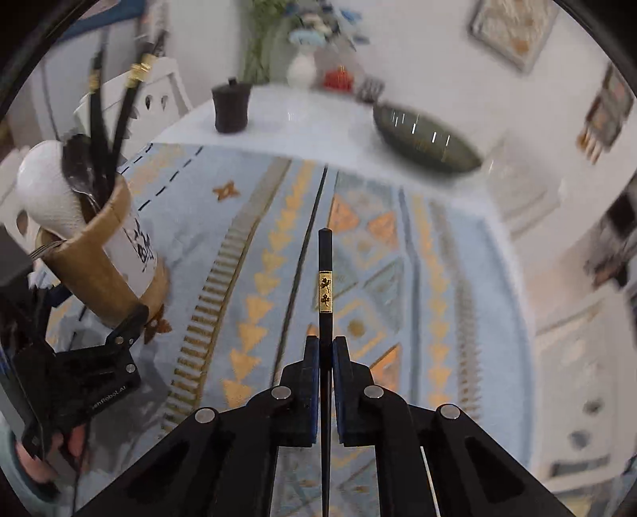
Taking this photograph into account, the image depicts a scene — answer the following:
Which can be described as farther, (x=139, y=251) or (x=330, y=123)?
(x=330, y=123)

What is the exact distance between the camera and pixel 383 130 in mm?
392

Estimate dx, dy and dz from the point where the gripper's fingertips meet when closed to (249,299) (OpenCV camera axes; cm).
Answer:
(-6.8, -2.0, 9.7)

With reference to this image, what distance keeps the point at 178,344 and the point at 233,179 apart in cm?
24.3

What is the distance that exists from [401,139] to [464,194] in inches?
7.52

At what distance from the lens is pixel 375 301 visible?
250 millimetres

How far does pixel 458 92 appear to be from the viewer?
1.858 feet

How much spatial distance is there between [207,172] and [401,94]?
74.3cm

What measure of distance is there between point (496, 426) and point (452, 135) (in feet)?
2.001

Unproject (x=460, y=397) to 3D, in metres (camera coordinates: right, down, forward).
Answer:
(0.148, 0.122, 0.207)

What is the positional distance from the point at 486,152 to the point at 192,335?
928 millimetres

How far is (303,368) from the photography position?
9.5 centimetres

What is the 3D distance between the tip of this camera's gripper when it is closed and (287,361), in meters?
0.087

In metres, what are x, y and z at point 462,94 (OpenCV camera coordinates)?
(0.506, -0.669, 0.565)

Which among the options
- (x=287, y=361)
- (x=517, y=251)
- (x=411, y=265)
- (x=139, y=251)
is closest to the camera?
(x=139, y=251)

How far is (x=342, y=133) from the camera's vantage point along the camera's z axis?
1.534 ft

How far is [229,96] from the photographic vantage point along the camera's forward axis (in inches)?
12.73

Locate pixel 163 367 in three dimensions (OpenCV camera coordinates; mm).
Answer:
(-139, 76, 177)

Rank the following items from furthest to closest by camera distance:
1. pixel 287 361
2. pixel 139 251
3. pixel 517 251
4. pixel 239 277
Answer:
pixel 517 251 → pixel 239 277 → pixel 287 361 → pixel 139 251

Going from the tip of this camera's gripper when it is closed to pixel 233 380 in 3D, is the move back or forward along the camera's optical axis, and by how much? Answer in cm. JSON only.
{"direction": "forward", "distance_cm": 5.7}

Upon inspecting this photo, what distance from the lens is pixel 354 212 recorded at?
0.324 metres

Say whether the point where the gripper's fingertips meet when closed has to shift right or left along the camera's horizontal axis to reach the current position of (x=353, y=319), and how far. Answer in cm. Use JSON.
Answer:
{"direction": "right", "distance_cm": 3.2}

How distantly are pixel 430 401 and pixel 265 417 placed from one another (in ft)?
0.656

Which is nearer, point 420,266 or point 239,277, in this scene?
point 239,277

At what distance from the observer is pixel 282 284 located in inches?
9.48

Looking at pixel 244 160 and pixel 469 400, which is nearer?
pixel 469 400

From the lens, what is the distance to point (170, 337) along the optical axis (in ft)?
0.629
